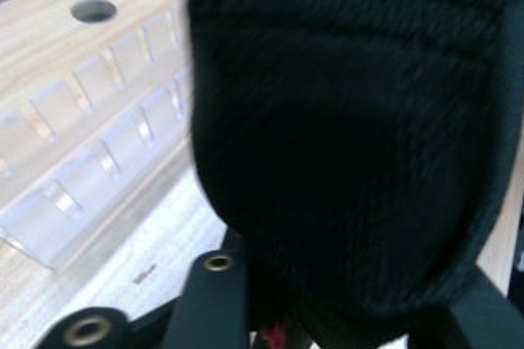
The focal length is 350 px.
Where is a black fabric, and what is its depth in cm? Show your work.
Pixel: (358, 155)
Opposite edges: (199, 176), (508, 176)
Span in pixels = 508 − 199 = 309 px
Actual span ≈ 5.4 cm
Distance = focal length × actual span / span in pixels = 350 × 5.4 / 309 = 6.1 cm
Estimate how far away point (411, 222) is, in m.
0.061
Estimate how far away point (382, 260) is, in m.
0.065
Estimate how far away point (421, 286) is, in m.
0.066
